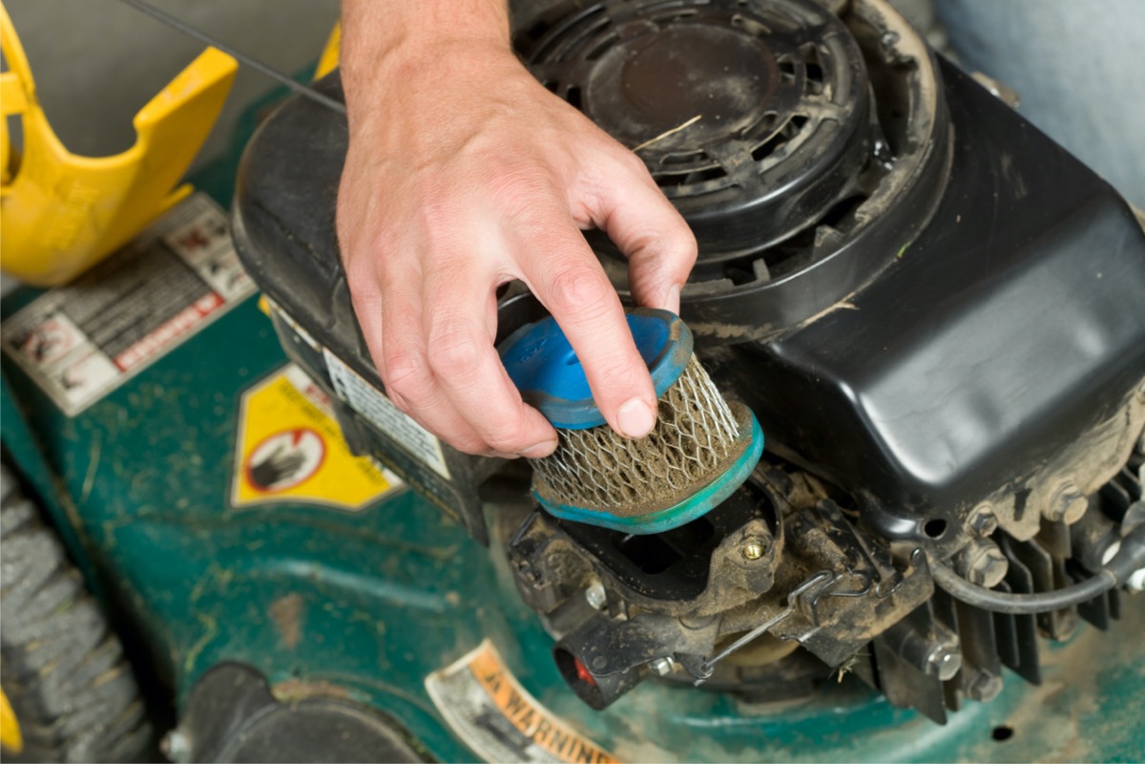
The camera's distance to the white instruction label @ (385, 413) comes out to 85 cm.
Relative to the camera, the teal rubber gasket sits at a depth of 67 cm.
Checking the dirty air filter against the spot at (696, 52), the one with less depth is the dirty air filter.
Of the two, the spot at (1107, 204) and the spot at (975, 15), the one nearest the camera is the spot at (1107, 204).
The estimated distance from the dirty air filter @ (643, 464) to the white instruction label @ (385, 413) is 21 cm.
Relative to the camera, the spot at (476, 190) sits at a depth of 67 cm.
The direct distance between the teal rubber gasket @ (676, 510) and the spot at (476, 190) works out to 12 cm.
